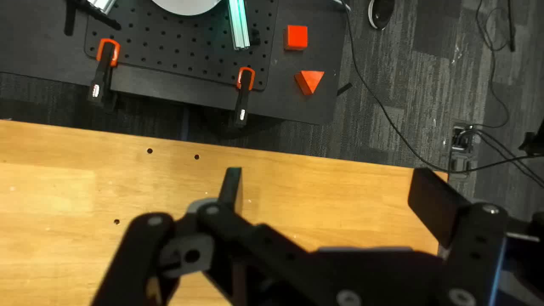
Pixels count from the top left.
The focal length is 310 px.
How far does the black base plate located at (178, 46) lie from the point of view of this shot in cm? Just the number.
53.0

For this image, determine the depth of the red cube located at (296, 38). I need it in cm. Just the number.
57.1

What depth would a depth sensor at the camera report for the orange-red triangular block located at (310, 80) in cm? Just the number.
56.7

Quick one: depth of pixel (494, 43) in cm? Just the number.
165.3

